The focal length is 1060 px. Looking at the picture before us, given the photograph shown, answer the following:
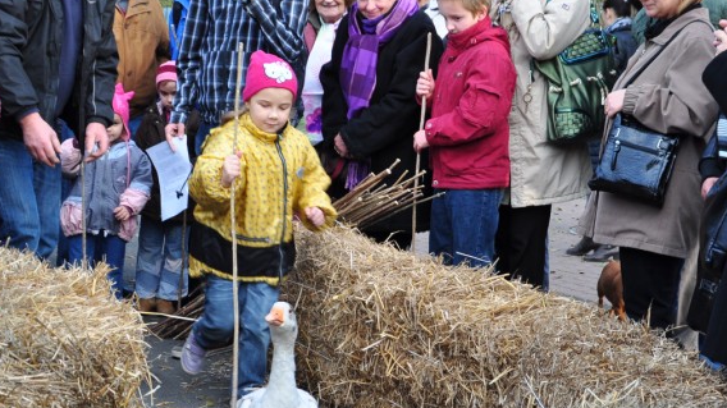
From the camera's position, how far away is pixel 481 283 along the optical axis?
206 inches

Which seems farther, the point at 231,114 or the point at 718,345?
the point at 231,114

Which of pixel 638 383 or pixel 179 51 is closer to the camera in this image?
pixel 638 383

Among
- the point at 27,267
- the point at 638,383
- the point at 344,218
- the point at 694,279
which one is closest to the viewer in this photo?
the point at 638,383

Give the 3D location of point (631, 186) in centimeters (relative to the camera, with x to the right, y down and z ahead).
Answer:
(131, -9, 509)

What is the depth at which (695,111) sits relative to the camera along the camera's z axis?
16.5ft

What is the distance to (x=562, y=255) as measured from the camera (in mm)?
10769

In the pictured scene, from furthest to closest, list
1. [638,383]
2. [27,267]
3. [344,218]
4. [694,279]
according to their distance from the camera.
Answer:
1. [344,218]
2. [694,279]
3. [27,267]
4. [638,383]

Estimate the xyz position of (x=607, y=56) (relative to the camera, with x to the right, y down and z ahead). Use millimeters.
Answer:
(1491, -901, 6394)

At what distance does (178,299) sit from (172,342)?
44 centimetres

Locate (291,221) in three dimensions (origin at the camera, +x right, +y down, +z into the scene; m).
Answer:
(-0.39, 0.10, 5.78)

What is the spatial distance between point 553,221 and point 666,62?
24.9ft

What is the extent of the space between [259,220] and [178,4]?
365 cm

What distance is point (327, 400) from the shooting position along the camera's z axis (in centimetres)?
597

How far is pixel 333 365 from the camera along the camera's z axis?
5.79 meters

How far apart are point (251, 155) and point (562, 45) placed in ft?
6.51

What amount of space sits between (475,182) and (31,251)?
8.42 ft

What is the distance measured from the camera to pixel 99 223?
754 cm

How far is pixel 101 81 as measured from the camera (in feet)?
20.7

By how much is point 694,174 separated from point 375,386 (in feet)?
6.38

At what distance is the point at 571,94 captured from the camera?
6.27 m

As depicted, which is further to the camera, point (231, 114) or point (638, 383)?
point (231, 114)

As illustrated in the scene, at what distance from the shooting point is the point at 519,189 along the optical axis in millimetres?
6357
